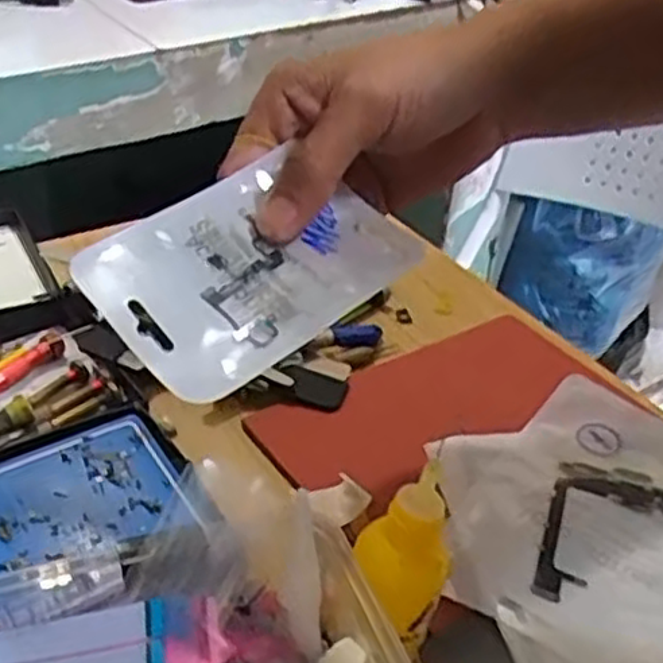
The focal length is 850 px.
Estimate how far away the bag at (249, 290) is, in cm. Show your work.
Opposite edges: (129, 351), (359, 197)
Real size ≈ 10.5 cm
Size in pixels = √((359 - 129)² + (351 - 197)²) = 277 px
Distance from the camera = focal length × real size / size in pixels = 850 × 10.5 / 277 = 32.2 cm
